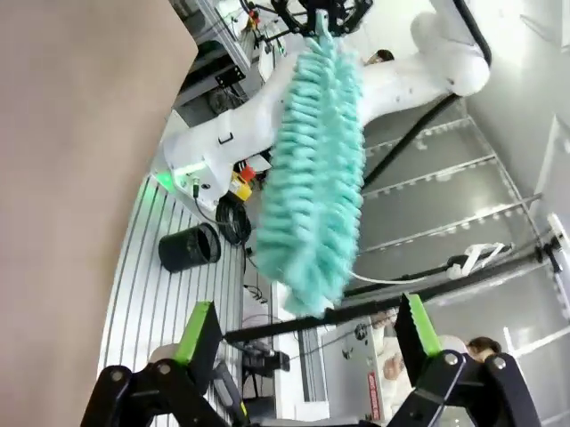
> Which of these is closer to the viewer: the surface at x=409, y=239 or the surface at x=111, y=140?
surface at x=111, y=140
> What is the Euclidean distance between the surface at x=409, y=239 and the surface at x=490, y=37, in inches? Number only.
78.7
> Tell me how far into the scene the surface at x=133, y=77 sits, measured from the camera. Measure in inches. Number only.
17.3
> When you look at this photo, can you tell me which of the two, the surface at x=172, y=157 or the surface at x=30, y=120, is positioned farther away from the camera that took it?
surface at x=172, y=157
